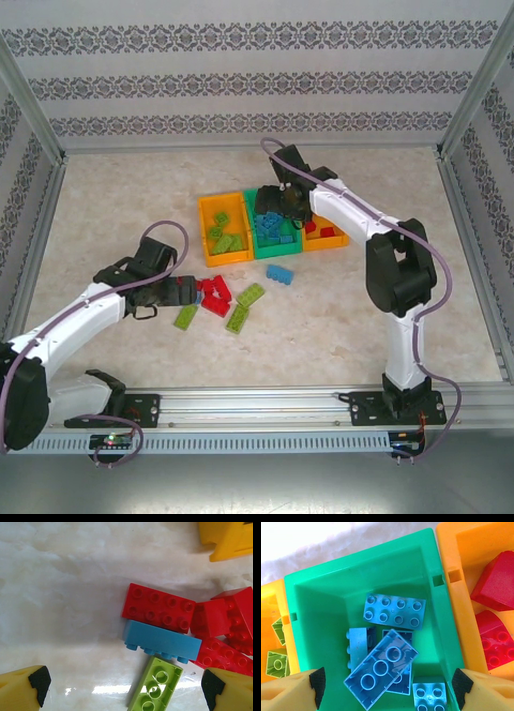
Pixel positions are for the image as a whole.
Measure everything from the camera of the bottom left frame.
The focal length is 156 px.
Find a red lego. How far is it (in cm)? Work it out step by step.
Pixel: (158, 612)
Edges: (125, 599), (191, 617)
Size in the image = sqrt((191 - 125)**2 + (617 - 599)**2) = 68 px
Physical size ~ 6.3 cm
Distance = focal length * physical size / size in the image = 156 * 6.3 / 68 = 14.5 cm
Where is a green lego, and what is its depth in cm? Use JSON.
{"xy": [156, 689], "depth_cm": 15.2}
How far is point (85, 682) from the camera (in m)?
0.15
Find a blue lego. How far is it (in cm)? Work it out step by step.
Pixel: (162, 642)
Edges: (158, 653), (164, 629)
Size in the image = sqrt((164 - 158)**2 + (653 - 629)**2) = 25 px
Physical size ~ 2.1 cm
Distance = focal length * physical size / size in the image = 156 * 2.1 / 25 = 13.1 cm
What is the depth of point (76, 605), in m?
0.15
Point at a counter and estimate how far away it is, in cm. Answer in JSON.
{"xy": [59, 581], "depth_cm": 14.9}
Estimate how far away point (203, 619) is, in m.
0.14
